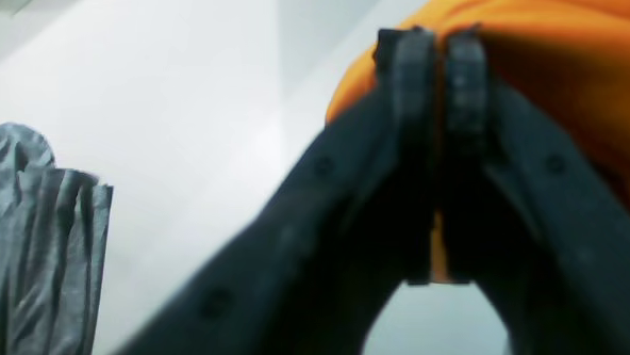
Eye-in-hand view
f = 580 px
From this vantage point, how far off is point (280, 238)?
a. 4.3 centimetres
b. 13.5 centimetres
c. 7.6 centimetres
c
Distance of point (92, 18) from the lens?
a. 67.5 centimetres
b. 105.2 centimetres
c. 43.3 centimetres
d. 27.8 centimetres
a
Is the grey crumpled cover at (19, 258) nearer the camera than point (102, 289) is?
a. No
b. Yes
a
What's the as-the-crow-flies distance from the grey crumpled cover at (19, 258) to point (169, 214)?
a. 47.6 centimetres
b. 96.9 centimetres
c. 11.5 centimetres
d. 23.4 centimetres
d
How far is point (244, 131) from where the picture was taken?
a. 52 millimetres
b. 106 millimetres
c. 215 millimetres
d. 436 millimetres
d
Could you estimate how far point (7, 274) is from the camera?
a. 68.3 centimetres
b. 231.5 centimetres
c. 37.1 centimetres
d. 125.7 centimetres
a
